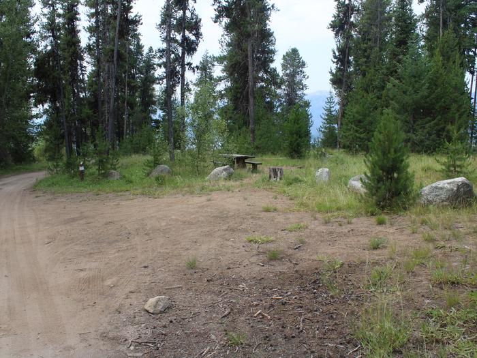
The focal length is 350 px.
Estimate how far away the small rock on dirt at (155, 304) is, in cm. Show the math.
Edge pixels: (144, 309), (170, 300)
True size ≈ 31.5 cm
Size in the image = √((170 − 144)² + (309 − 300)²) = 28 px
Depth = focal length × true size ÷ size in the image = 350 × 31.5 ÷ 28 = 393.8 cm
